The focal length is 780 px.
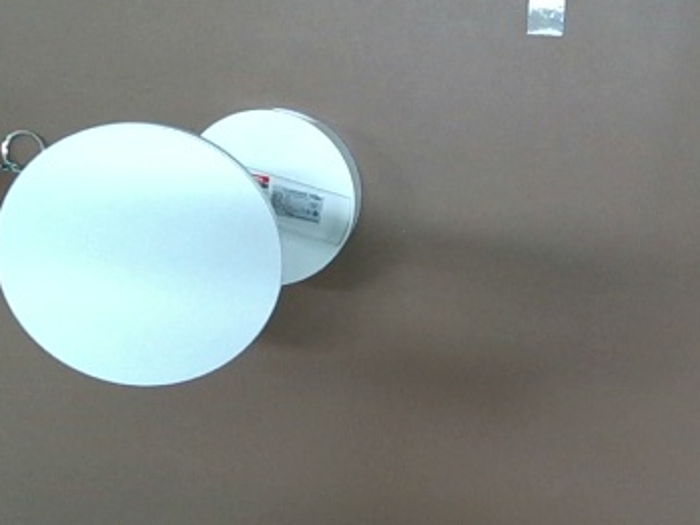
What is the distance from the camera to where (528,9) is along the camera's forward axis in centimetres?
50.4

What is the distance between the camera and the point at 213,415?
595mm

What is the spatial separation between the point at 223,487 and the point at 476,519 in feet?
0.64

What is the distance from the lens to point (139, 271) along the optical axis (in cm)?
34.3

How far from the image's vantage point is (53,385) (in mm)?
605

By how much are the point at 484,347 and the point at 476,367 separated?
1.6cm

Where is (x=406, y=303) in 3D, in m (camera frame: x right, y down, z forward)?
(0.041, 0.029, 0.558)

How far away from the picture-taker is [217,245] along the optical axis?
340 millimetres

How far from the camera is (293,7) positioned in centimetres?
52.3

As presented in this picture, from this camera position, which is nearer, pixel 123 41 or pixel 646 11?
pixel 646 11

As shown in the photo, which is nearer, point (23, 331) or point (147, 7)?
point (147, 7)

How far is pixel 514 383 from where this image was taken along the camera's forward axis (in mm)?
562

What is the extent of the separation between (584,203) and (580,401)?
148 millimetres

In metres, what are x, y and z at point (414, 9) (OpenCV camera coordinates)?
(0.043, -0.168, 0.513)

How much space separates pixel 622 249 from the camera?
531mm

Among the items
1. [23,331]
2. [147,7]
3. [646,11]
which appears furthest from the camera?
[23,331]

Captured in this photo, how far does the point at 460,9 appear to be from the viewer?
510 millimetres

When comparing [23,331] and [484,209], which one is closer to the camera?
[484,209]

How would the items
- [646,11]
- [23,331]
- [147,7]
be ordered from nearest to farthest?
[646,11], [147,7], [23,331]

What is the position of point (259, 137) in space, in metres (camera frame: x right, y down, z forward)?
(-0.057, -0.081, 0.510)

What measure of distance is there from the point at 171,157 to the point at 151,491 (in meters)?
0.37

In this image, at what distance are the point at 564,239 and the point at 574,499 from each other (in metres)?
0.20

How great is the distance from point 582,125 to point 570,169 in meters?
0.03
